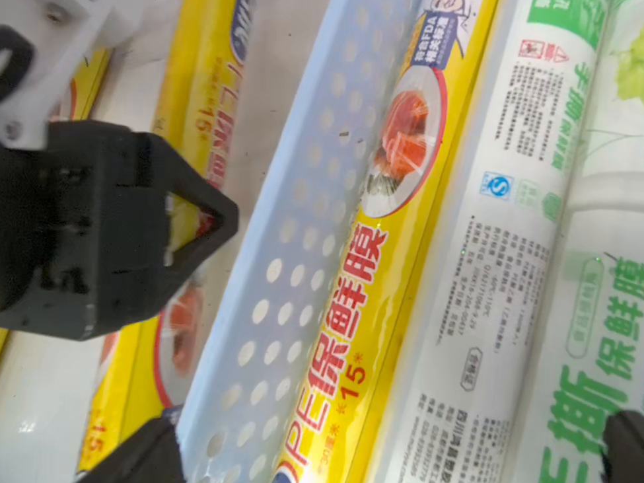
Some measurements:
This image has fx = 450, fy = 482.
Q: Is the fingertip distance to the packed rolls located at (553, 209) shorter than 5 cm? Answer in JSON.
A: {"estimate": false}
